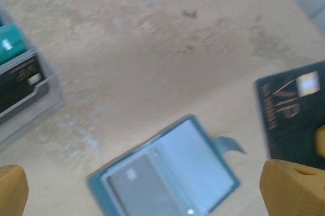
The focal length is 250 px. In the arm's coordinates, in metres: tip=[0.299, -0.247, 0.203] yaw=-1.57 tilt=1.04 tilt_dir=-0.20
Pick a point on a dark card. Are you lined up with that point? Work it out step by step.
Dark card: at (302, 112)
Going straight down, the gripper lands at: (77, 211)
Error right in the picture ≈ 0.088 m
Error up in the picture ≈ 0.036 m
Picture right, in the arm's axes = (cos(yaw), sin(yaw)) = (cos(-1.57), sin(-1.57)) = (0.001, -1.000)
Picture up, in the arm's axes = (-sin(yaw), cos(yaw)) = (1.000, 0.001)
Move = error right × picture right + error up × picture up = 0.088 × (0.001, -1.000) + 0.036 × (1.000, 0.001) = (0.036, -0.088) m
Goal = tip + move = (0.299, -0.247) + (0.036, -0.088) = (0.335, -0.335) m
Distance to move = √(0.036² + (-0.088)²) = 0.095 m
Lined up (within 0.02 m)? 0.095 ≥ 0.02, so no
